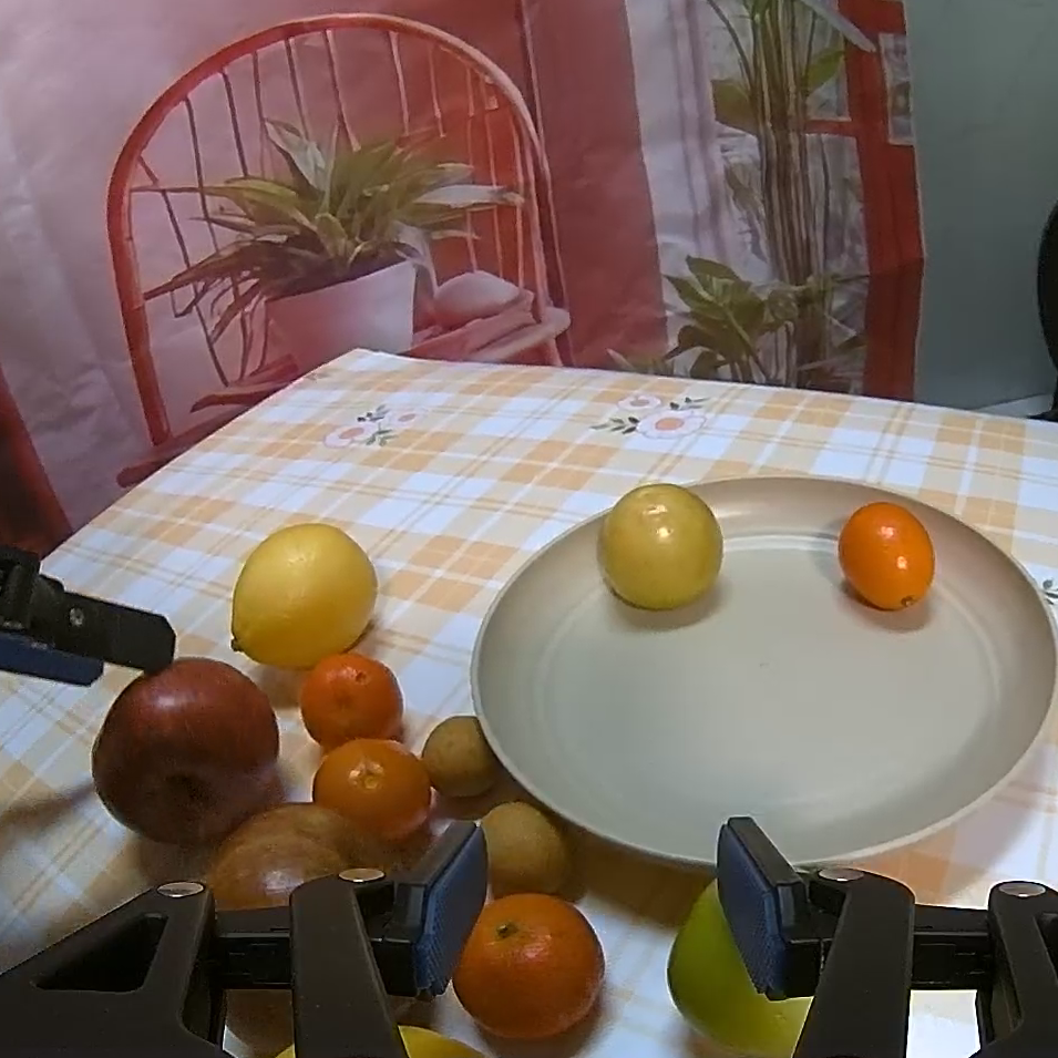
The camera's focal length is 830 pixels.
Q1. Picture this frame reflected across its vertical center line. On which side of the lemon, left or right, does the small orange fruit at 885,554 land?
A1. Left.

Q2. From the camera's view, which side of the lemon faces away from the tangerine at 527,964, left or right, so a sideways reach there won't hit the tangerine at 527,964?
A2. Left.

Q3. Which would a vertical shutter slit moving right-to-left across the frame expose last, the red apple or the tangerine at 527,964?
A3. The red apple.

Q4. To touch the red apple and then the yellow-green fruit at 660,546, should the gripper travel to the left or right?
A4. Right.

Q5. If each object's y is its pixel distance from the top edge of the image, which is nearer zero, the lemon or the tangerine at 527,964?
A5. The lemon.

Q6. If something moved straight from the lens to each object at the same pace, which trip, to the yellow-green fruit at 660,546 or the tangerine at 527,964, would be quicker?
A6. The tangerine.

